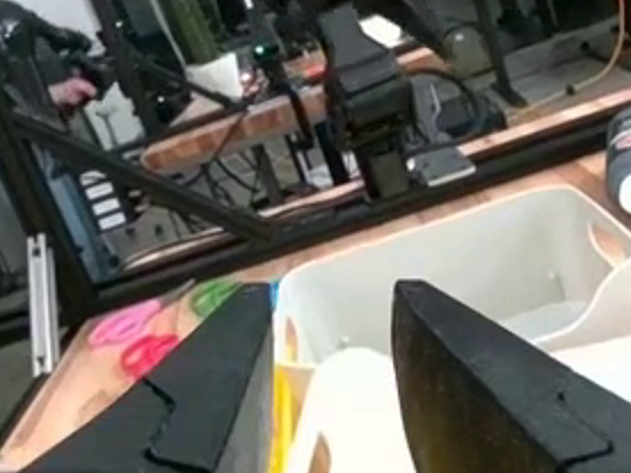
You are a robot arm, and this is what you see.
Which is nearer in depth, pixel [323, 277] or pixel [373, 122]?
Looks like pixel [323, 277].
Find the depth of pixel [206, 197]. Answer in cm.
I'd estimate 78.9 centimetres.
So how far away from us is pixel [21, 435] in this picture, in cm?
It's 59.2 centimetres away.
So is pixel [250, 330] further from the camera than 4 centimetres, would you say? Answer yes or no.
Yes.
How far from the camera would you say pixel [334, 101] is, in cm?
Looks like 71.3 centimetres.
